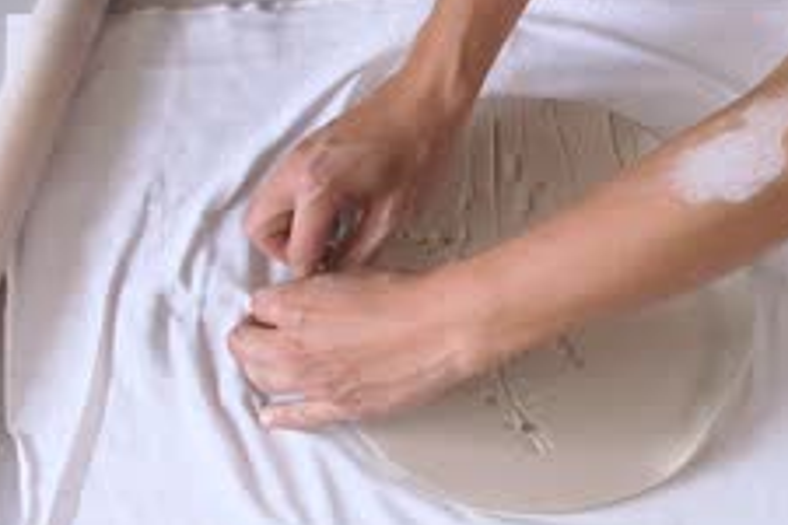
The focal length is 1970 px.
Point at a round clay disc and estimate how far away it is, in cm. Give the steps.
Location: (590, 372)
Edge pixels: (523, 99), (586, 509)
Size in the image = √((586 - 523)² + (509 - 99)²) = 415 px
Actual size ≈ 23.3 cm
Distance from the camera = focal length × actual size / size in the image = 1970 × 23.3 / 415 = 110.6 cm
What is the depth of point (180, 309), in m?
1.126
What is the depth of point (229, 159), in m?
1.151
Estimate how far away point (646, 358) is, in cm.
111.3
